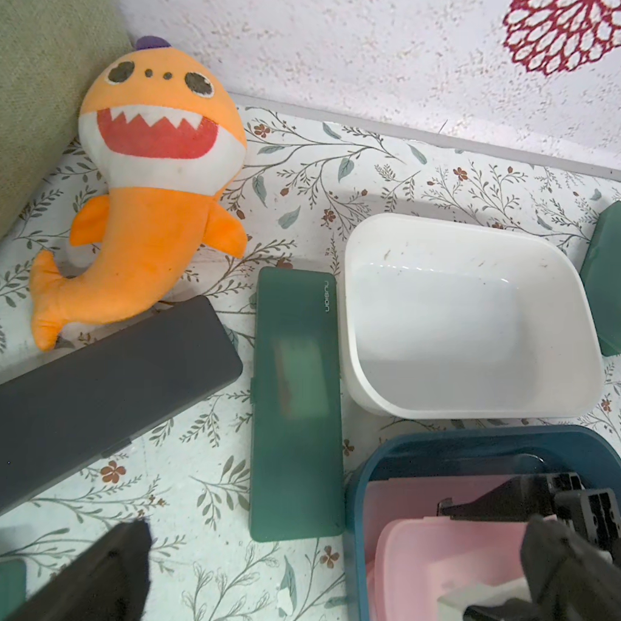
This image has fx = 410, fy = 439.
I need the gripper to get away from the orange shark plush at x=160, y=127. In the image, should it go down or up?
down
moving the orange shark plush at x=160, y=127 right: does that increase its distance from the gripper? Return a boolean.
false
